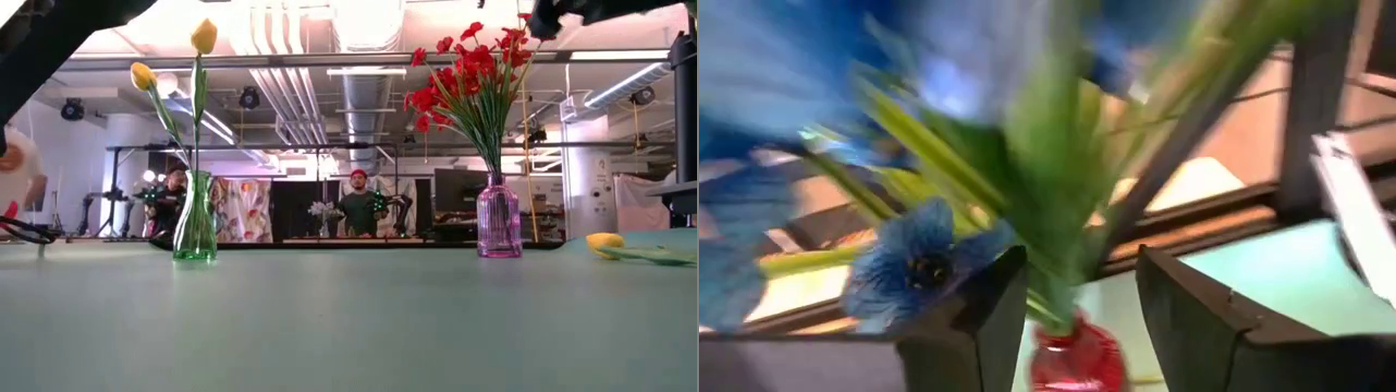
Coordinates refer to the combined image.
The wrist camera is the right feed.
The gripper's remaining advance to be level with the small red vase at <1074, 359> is 44 mm.
